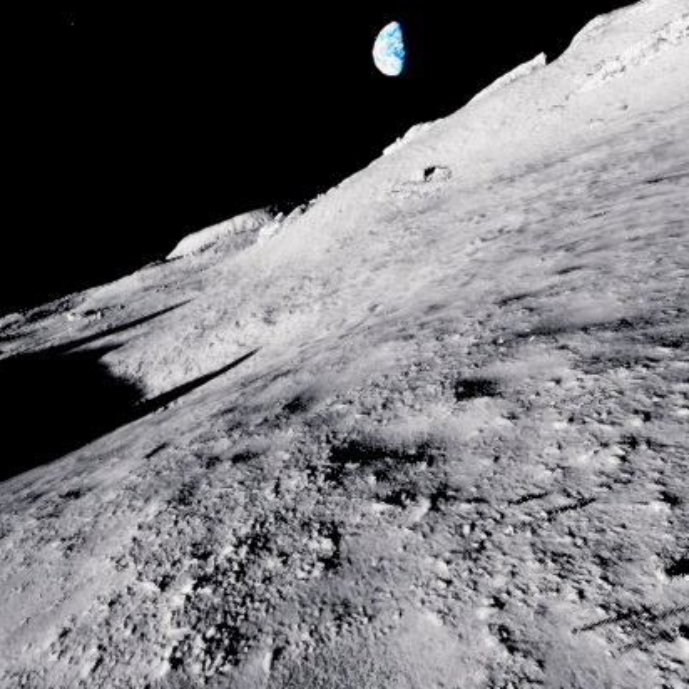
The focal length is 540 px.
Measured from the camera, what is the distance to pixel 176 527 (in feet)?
11.7

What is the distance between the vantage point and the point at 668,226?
785 centimetres

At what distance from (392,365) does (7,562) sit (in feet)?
13.0

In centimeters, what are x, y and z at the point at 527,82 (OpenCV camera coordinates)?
(2190, -3190, 6467)

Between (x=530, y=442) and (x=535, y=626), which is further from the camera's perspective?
(x=530, y=442)

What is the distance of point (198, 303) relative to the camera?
7116 centimetres

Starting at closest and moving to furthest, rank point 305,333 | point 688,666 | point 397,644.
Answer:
point 688,666, point 397,644, point 305,333

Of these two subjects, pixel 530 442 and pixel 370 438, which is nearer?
pixel 530 442

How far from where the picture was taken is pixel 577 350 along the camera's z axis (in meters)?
4.07

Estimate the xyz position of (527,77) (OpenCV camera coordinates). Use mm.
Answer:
(22643, -33603, 66792)

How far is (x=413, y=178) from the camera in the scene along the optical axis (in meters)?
62.3

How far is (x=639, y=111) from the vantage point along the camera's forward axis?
4233 cm

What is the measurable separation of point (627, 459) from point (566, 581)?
0.79m

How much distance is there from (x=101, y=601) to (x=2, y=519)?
4260mm

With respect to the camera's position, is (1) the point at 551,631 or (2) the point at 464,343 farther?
(2) the point at 464,343

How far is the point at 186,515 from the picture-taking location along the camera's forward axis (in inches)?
146

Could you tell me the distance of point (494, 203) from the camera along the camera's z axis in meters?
35.4

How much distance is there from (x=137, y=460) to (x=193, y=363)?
109 ft

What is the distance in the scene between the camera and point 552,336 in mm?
4603

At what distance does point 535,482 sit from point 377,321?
905 centimetres

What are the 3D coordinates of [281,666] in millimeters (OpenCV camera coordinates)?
(-234, 1119, 1987)

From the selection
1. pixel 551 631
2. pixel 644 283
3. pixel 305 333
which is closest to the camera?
pixel 551 631

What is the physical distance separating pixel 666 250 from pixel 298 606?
589 cm
